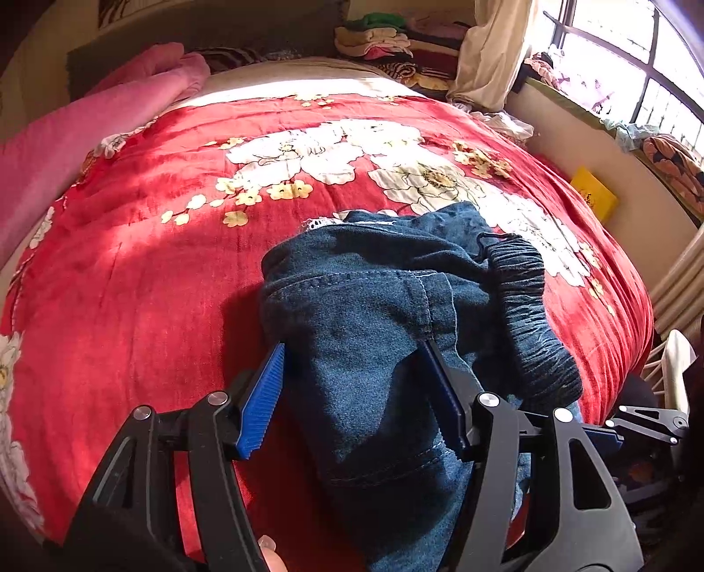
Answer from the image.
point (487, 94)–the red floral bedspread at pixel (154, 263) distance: 70.8 inches
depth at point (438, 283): 5.0 inches
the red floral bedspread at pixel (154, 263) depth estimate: 7.2 inches
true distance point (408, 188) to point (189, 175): 9.8 inches
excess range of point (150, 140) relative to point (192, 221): 5.0 inches
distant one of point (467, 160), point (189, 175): point (467, 160)
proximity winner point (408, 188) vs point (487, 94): point (408, 188)
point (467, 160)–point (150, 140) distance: 21.6 inches
